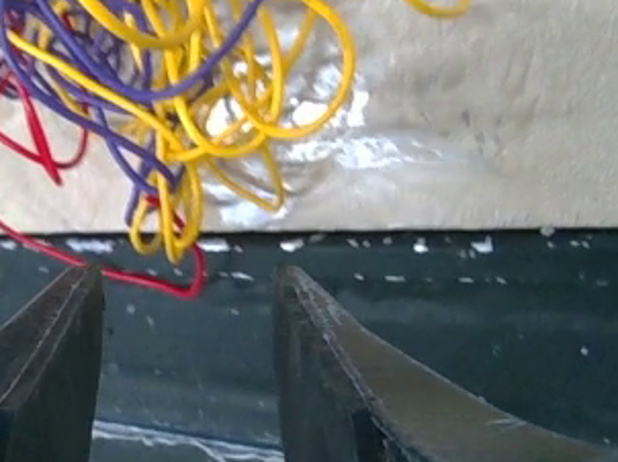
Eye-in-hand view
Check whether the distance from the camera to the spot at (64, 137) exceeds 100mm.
yes
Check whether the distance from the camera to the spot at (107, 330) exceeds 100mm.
yes
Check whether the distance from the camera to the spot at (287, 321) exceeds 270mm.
no
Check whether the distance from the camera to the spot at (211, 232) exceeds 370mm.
no
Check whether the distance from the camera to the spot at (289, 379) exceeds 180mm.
no
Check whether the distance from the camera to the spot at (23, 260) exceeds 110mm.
yes
